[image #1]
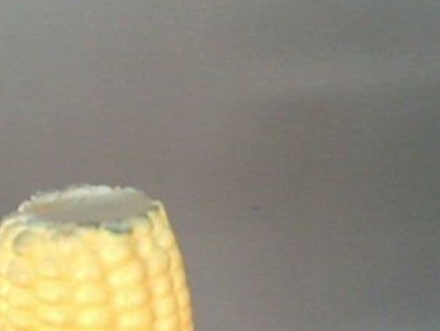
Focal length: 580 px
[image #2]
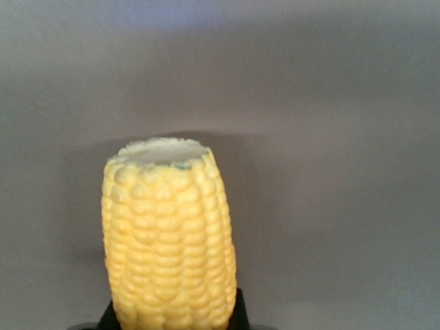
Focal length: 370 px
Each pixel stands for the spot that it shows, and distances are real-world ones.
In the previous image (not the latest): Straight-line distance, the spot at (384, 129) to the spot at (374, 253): 88 millimetres.
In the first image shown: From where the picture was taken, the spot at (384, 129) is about 379 millimetres away.
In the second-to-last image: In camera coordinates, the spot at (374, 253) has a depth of 409 millimetres.
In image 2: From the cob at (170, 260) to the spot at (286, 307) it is 83 millimetres.
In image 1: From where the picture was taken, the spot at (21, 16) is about 340 millimetres away.
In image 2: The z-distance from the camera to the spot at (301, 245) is 160 millimetres.
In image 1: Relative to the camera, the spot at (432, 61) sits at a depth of 366 millimetres.
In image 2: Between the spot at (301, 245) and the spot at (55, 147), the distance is 109 millimetres.
